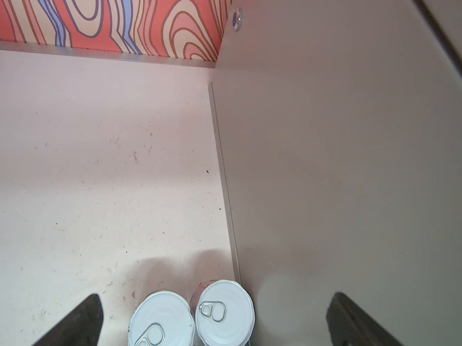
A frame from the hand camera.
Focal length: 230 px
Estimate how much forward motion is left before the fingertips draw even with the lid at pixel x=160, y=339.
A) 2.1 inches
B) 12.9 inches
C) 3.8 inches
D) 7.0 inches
C
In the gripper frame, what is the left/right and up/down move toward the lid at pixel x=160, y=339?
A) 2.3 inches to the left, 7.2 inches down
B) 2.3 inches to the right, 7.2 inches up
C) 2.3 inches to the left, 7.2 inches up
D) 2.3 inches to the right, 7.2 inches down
A
